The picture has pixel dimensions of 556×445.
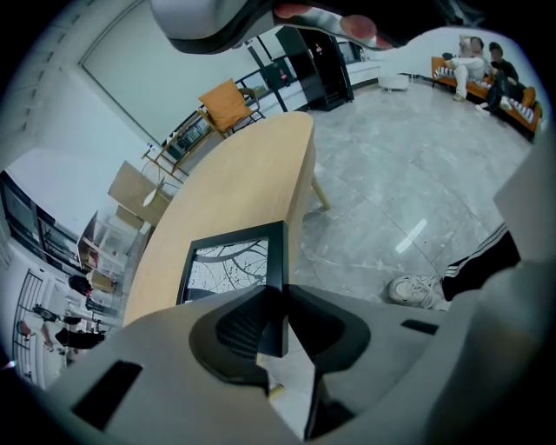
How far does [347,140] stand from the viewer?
0.841 metres

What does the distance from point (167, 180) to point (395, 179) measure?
2.261m

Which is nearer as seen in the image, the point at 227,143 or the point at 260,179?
the point at 260,179

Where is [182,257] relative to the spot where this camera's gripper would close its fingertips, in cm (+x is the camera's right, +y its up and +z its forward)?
(-18.1, -1.0, 9.4)

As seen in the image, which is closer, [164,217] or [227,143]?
[164,217]

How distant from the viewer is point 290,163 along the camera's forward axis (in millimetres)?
198

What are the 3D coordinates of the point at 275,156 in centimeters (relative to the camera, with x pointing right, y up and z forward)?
(-0.4, 12.4, 22.9)

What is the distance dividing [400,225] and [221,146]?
32.29 inches

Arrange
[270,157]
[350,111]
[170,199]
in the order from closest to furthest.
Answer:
[270,157], [350,111], [170,199]

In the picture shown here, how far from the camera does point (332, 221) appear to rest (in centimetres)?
60.8

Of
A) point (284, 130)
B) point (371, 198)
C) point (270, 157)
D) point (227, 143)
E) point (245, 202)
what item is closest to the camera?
point (245, 202)

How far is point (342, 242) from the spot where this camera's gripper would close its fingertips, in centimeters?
50.7

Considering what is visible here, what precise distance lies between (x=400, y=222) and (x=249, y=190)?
615mm

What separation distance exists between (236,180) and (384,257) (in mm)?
568

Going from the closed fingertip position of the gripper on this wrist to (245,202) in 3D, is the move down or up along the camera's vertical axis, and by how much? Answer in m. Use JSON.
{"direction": "up", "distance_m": 0.084}

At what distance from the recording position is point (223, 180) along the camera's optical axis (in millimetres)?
277

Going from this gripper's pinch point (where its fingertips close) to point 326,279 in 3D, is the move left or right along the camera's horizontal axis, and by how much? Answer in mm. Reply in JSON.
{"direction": "right", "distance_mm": 189}

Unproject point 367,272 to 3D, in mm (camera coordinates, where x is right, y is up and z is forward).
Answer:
(341, -191, 430)

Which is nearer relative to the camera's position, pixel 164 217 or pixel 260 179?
pixel 260 179

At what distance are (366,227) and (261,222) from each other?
0.537 meters

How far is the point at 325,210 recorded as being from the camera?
65.6 cm

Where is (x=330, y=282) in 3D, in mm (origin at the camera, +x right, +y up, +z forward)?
(211, -238, 481)

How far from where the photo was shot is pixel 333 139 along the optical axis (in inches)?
36.37

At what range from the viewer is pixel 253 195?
7.71 inches

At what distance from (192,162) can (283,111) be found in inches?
50.59

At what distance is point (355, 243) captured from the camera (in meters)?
0.505

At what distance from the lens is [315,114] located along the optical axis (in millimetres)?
1337
